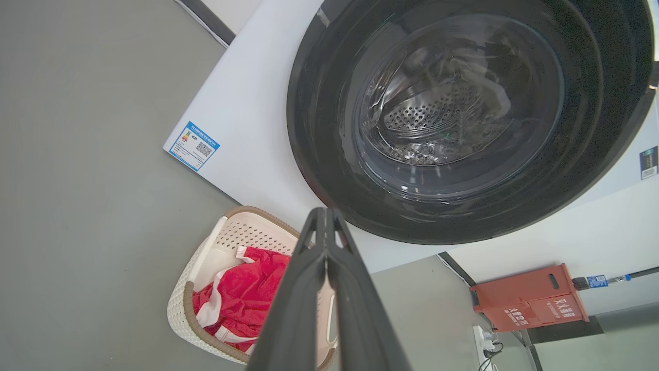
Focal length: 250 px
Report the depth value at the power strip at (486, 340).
It's 108.8 centimeters away.

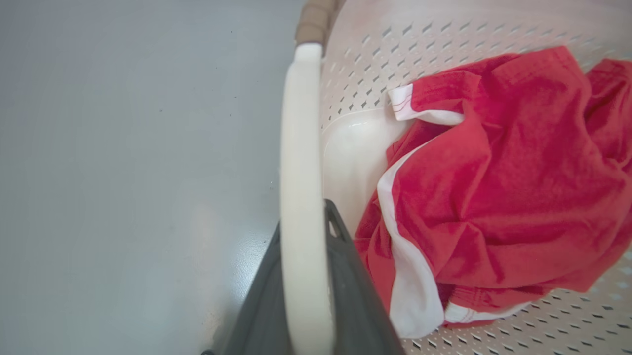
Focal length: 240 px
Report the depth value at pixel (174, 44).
It's 23.7 centimeters away.

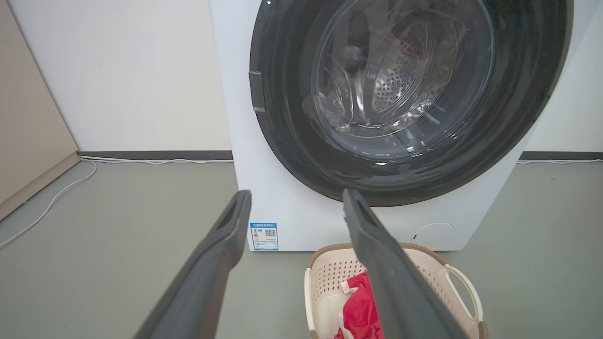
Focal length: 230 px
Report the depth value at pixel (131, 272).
It's 61.0 centimeters away.

